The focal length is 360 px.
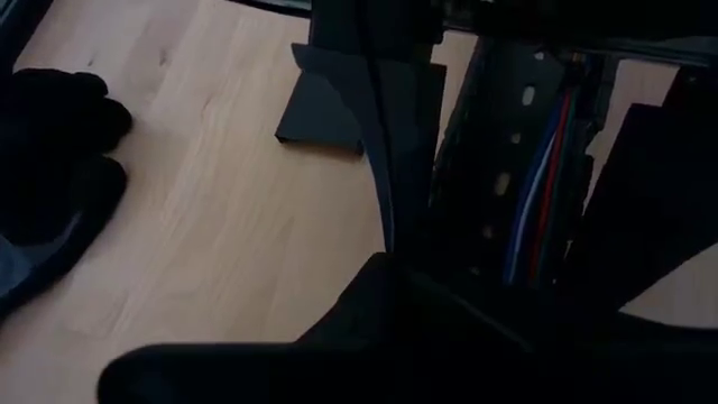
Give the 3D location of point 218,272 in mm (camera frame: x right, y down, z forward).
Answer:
(-73, 34, 183)

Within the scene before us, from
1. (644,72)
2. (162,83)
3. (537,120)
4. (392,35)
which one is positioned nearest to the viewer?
(392,35)

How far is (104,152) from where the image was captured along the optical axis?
23.1 centimetres

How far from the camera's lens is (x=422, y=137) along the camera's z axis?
87mm

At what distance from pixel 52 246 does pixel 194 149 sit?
0.305 ft

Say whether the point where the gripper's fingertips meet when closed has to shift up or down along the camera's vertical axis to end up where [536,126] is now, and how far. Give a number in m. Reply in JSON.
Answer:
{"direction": "up", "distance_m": 0.042}

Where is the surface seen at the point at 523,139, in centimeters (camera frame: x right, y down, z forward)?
(4.6, -1.9, 10.4)

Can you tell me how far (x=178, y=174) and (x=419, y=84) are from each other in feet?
0.588

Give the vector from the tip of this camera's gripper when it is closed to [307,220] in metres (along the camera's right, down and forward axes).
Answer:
(-0.037, -0.012, 0.072)

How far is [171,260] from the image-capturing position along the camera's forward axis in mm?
193

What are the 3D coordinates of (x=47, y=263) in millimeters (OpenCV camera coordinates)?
(-175, 32, 200)

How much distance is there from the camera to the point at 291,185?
0.192 metres

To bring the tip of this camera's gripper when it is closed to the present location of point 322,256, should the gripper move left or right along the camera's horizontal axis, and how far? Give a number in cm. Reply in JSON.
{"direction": "left", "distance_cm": 2.9}

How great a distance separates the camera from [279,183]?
193mm

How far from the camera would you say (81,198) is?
0.204m

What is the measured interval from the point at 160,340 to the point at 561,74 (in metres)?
0.201

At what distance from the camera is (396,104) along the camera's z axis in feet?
0.269

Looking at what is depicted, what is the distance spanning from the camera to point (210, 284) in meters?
0.182

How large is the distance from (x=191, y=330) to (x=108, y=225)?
91 millimetres

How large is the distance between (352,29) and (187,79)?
207 mm

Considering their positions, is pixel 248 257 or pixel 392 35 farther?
pixel 248 257

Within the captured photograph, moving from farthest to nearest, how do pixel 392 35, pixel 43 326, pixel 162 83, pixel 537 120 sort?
pixel 162 83 → pixel 43 326 → pixel 537 120 → pixel 392 35

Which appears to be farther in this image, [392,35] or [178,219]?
[178,219]

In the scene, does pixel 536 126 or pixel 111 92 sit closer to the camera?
pixel 536 126

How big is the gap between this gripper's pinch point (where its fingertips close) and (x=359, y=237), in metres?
0.063

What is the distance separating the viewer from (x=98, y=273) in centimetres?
20.2

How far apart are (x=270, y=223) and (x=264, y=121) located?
64 millimetres
